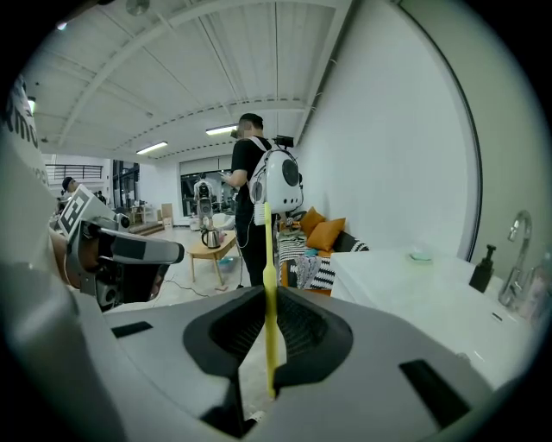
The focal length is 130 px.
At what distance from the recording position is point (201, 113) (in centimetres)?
202.6

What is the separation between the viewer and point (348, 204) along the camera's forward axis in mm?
1197

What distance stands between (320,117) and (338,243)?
1.97 metres

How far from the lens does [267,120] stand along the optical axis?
103.04 inches

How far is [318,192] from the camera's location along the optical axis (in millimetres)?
2106

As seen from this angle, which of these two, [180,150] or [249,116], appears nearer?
[249,116]

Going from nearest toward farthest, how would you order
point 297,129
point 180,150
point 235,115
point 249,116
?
point 249,116 < point 235,115 < point 297,129 < point 180,150

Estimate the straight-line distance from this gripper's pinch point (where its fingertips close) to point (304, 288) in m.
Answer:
0.89

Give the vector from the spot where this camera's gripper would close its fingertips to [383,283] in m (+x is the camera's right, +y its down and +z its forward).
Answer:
(0.320, 0.117, 0.176)

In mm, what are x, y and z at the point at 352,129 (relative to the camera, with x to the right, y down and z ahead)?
(754, -890, 957)

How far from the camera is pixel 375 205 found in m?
0.80

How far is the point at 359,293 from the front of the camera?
27.4 centimetres

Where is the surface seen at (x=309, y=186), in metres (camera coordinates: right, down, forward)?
(0.795, -0.807, 2.700)

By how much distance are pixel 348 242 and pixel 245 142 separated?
1.17m

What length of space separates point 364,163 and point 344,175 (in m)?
0.35

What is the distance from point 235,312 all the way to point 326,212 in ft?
6.21

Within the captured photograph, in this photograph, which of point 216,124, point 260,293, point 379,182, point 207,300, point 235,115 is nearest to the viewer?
point 207,300

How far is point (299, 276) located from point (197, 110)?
3.34 metres

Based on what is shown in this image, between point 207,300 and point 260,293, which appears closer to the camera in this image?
point 207,300

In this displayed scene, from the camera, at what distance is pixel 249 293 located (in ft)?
0.31

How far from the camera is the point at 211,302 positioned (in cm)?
7.4

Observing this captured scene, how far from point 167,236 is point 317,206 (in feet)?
13.83

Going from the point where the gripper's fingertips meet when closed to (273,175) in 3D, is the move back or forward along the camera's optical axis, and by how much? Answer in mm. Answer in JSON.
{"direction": "forward", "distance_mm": 630}

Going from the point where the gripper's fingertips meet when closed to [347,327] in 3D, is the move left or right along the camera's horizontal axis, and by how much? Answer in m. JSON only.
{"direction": "right", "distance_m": 0.044}

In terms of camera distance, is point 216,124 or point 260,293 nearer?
point 260,293

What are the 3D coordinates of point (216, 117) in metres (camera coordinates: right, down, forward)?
(-1.134, -2.124, 2.076)

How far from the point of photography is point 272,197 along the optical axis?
748 mm
